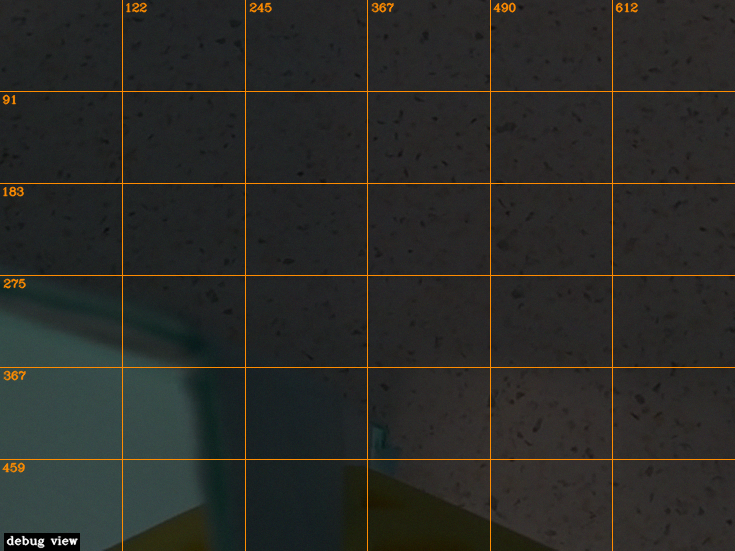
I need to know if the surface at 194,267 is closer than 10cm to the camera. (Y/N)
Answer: N
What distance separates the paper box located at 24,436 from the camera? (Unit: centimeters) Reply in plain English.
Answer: 20.5cm from the camera.
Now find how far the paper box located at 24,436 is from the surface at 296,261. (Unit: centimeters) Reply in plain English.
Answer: roughly 10.4cm
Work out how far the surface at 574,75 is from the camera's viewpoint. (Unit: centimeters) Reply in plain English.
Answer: Its depth is about 25.0cm.
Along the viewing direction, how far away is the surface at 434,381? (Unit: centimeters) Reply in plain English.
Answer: Its depth is about 22.1cm.
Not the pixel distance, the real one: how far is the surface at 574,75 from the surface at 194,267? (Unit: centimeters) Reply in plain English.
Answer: I'd say 15.5cm.
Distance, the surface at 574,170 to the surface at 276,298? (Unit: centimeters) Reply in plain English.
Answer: I'd say 11.4cm.
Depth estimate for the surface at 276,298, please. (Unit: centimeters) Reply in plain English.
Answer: It's about 22.4cm away.
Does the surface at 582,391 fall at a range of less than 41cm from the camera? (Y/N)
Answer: Y
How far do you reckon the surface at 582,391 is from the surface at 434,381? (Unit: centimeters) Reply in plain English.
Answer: Estimated: 4.8cm.
